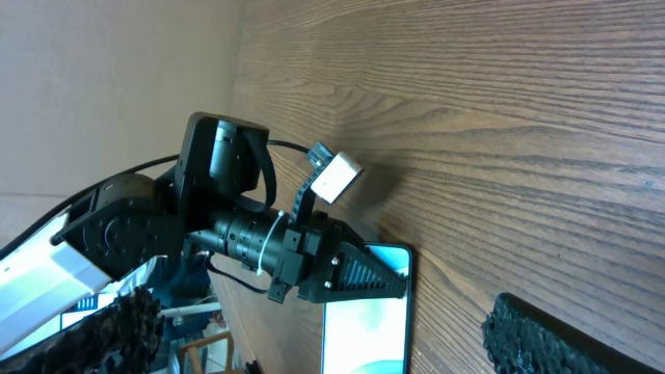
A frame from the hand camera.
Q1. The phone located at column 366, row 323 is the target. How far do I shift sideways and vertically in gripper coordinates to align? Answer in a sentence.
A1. In the gripper's own frame, pointing the fingers straight at the phone located at column 366, row 323 calls for a shift of 34 millimetres to the right and 186 millimetres down.

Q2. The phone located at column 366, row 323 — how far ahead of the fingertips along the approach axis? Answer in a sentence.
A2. The forward offset of the phone located at column 366, row 323 from the gripper's fingertips along the approach axis is 170 millimetres.

